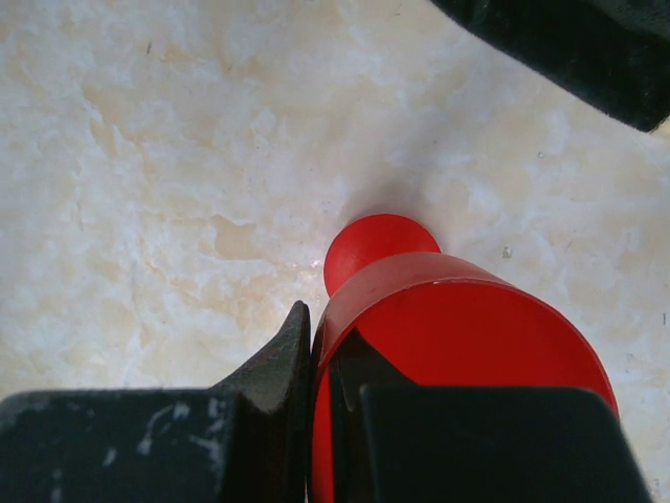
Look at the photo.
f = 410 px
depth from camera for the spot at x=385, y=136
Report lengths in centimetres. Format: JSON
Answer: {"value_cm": 25.5}
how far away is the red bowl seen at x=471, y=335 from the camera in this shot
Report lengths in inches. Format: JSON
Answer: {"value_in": 5.6}
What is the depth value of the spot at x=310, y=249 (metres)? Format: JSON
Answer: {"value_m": 0.273}
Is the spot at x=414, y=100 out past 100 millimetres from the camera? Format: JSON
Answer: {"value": true}
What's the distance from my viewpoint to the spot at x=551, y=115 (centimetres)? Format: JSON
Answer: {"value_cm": 24.2}
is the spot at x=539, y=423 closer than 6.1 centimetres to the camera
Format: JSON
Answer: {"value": true}
